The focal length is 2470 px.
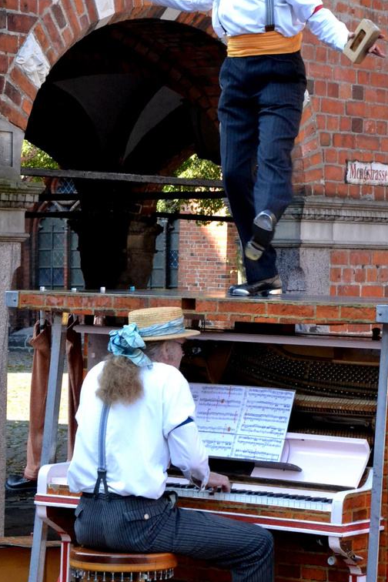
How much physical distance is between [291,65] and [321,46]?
7.39 m

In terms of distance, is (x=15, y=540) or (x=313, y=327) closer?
(x=15, y=540)

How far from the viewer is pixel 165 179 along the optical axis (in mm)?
17666

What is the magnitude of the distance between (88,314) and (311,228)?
7344 mm

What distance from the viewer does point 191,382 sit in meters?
11.0

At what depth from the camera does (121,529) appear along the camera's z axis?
871cm

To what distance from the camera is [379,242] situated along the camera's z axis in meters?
18.5

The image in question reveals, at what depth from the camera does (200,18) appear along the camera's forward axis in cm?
1629

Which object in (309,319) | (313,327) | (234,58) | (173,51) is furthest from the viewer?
(173,51)

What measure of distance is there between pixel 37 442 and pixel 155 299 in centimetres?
311

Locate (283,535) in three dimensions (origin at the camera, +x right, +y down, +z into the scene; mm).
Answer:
(360, 981, 9911)

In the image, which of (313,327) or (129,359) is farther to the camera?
(313,327)

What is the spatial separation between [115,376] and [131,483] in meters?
0.40

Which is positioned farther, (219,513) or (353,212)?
(353,212)

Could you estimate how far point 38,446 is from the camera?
40.7 ft

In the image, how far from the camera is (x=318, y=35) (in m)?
10.1

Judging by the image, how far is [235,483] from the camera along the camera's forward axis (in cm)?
970

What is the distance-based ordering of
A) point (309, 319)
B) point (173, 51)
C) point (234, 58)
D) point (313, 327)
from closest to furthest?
point (309, 319) → point (234, 58) → point (313, 327) → point (173, 51)

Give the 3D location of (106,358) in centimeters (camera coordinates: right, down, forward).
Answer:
(-32, 25, 908)

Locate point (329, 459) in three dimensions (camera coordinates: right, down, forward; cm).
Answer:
(54, 67, 986)

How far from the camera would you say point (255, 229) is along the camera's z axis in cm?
996

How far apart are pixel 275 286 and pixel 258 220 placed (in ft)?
2.66

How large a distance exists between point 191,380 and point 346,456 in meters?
1.50
